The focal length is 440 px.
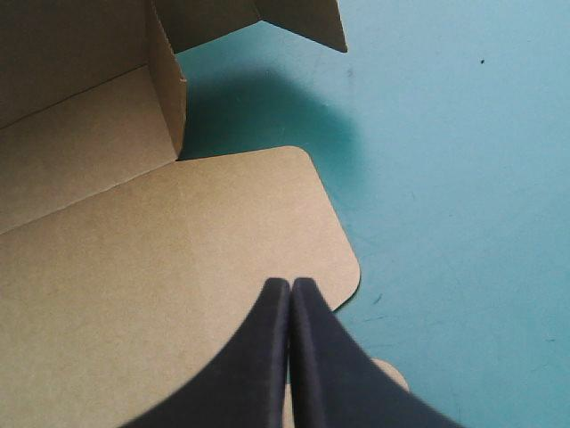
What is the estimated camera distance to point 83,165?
0.347m

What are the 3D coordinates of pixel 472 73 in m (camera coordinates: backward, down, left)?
(-0.326, -0.088, -0.138)

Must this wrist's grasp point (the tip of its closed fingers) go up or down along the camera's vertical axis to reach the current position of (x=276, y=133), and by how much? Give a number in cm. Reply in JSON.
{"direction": "up", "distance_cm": 7.8}

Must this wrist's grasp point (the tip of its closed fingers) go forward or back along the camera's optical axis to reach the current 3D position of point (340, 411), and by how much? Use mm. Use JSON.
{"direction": "back", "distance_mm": 60}

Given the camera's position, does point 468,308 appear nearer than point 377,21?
Yes

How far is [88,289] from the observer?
0.301 meters

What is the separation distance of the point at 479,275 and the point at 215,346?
158 millimetres

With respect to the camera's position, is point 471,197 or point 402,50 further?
point 402,50

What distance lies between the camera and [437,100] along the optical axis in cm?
32.1

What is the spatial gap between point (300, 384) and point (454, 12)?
1.180 ft

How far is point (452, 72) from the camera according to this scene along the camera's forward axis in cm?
33.1

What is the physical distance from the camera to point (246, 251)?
0.952 feet

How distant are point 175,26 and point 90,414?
276mm

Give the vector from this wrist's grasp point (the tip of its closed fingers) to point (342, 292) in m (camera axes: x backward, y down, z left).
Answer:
(-0.140, 0.027, -0.033)

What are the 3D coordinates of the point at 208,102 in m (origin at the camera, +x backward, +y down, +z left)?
(-0.374, -0.077, 0.064)

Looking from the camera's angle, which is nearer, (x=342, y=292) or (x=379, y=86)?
(x=342, y=292)

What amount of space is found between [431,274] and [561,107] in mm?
147

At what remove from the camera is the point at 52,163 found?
1.145ft

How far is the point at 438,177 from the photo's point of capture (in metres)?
0.289

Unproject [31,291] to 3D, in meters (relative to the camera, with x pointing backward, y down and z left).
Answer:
(-0.309, 0.068, 0.176)

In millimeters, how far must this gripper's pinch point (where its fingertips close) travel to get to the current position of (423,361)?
147

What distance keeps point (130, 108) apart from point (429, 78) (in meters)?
0.236

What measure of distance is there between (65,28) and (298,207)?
0.202 metres

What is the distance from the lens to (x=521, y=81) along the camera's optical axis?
12.27 inches

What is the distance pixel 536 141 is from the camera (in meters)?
0.286
